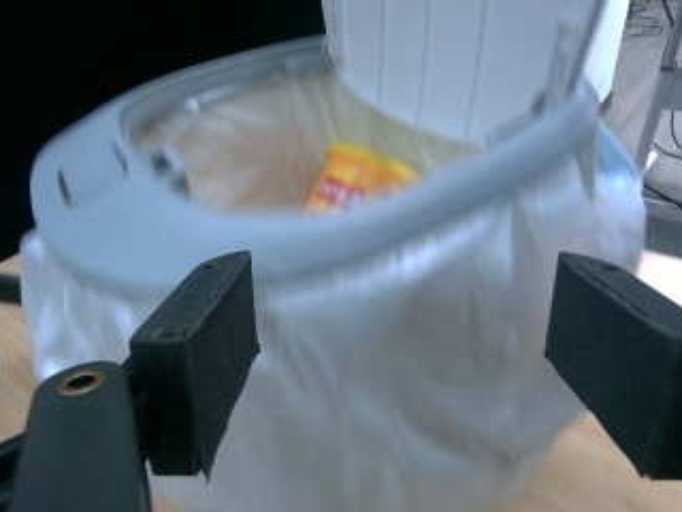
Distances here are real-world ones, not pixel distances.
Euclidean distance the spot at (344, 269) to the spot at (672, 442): 3.0 in
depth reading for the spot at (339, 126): 11.7 in
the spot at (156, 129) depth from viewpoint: 9.4 in
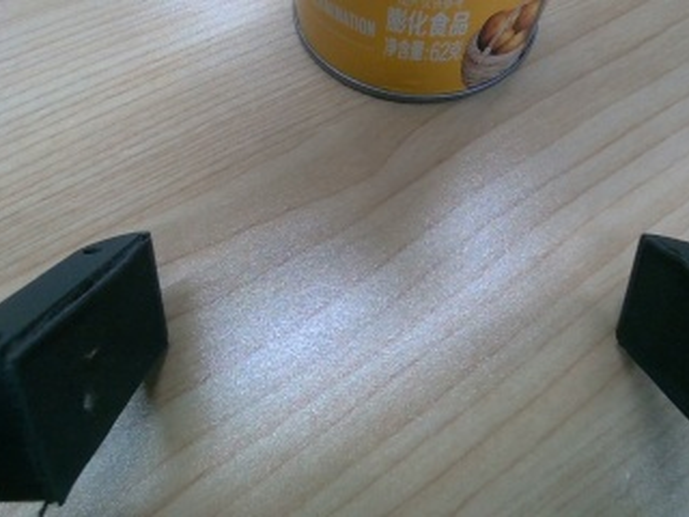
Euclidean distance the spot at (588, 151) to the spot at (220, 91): 3.7 in
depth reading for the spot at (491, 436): 3.5 in
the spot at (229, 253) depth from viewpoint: 4.1 in
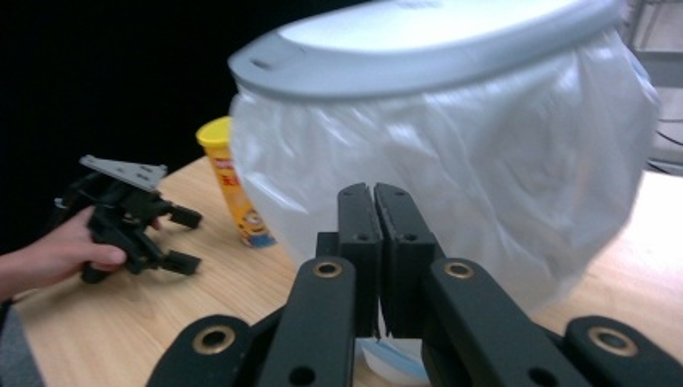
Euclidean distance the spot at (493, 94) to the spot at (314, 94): 2.7 in
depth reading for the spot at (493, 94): 5.2 in
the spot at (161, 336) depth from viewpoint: 13.9 in
